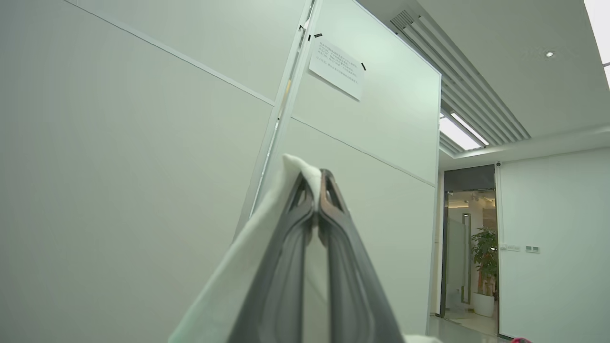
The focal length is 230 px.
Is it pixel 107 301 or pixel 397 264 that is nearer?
pixel 107 301

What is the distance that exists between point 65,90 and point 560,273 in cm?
400.0

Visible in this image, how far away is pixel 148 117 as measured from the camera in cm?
61.3

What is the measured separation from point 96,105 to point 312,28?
0.810 m

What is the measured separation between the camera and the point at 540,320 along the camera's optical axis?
2.314m

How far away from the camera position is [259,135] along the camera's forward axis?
0.793 m

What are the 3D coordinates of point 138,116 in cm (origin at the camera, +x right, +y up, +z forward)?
(-44.2, 12.0, 59.9)

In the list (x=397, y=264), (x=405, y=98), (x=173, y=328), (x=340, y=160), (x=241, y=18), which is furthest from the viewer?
(x=405, y=98)

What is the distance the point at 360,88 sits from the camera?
1.089 metres

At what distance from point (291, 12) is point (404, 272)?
1.289m

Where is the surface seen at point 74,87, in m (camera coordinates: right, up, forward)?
(-0.556, 0.177, 0.528)

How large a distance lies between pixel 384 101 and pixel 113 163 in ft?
3.732

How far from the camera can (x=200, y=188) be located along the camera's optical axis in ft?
2.191

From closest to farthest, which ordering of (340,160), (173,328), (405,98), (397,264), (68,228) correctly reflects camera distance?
1. (68,228)
2. (173,328)
3. (340,160)
4. (397,264)
5. (405,98)

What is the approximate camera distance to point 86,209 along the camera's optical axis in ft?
1.709

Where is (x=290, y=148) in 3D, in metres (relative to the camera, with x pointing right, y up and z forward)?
(-0.055, 0.051, 0.851)

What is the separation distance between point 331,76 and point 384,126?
1.270 feet

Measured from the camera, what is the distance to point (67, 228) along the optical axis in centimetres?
49.6

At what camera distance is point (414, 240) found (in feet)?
3.972

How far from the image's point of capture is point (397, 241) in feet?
3.723

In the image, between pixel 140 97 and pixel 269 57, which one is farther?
pixel 269 57

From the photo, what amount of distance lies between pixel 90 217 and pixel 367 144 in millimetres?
998
